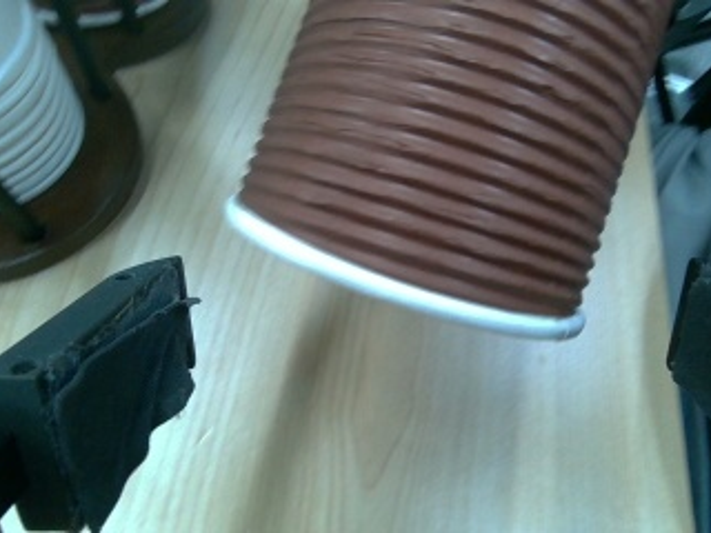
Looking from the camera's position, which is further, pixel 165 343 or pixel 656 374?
pixel 656 374

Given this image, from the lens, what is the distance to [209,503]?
15.3 centimetres

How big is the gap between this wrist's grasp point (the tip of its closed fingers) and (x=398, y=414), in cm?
7.8

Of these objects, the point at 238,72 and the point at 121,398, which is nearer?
the point at 121,398

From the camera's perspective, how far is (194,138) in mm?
207

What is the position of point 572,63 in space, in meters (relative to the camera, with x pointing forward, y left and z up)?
(0.082, -0.038, 0.035)

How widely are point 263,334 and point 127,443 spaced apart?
4.18 inches

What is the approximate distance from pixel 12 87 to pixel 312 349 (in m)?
0.12

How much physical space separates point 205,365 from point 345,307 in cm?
5.5

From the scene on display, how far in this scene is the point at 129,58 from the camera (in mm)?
212

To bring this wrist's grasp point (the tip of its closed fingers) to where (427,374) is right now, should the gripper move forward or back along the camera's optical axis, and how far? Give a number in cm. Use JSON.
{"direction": "forward", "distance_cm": 7.0}

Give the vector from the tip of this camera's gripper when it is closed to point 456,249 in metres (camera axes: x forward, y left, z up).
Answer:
(-0.028, -0.002, 0.009)

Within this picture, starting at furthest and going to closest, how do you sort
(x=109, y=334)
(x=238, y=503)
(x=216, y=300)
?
(x=216, y=300) > (x=238, y=503) > (x=109, y=334)

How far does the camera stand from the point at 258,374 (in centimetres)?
17.2

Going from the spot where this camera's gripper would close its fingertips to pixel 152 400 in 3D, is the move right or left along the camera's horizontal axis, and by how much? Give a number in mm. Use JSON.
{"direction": "left", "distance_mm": 47}

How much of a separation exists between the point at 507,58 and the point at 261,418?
0.444 ft

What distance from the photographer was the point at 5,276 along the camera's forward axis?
0.17 meters

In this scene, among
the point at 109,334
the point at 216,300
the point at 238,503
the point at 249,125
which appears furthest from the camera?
the point at 249,125

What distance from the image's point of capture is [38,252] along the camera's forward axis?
0.17m

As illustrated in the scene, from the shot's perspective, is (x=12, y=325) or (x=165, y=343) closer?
(x=165, y=343)

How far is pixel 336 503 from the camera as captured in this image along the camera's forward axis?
159 mm

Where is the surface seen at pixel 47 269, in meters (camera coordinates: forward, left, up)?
(0.175, 0.109, -0.001)

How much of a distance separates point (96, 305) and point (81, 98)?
156 millimetres

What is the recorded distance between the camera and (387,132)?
84 millimetres

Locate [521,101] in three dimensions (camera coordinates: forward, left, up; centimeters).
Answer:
(8.1, -2.9, 2.8)

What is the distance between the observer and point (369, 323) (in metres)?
0.19

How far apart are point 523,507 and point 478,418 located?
33 mm
